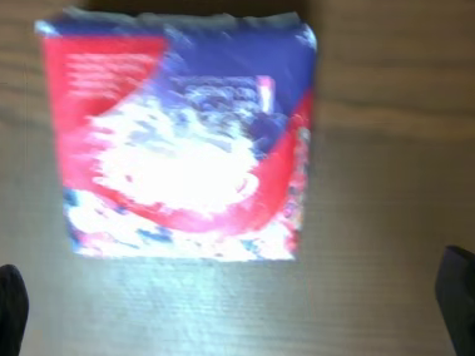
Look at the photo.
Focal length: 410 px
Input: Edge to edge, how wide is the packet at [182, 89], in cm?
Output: 12.4
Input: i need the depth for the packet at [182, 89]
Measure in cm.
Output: 18.8
